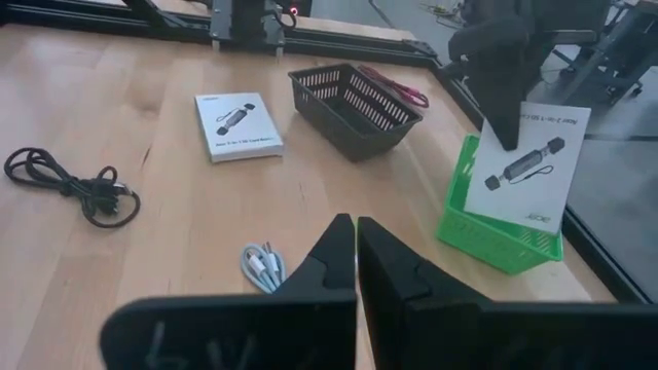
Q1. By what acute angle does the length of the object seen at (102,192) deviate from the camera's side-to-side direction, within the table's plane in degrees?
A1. 23

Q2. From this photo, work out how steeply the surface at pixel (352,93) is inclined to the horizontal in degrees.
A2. 77

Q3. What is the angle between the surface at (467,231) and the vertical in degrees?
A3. 9

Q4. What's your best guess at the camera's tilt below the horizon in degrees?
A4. 44

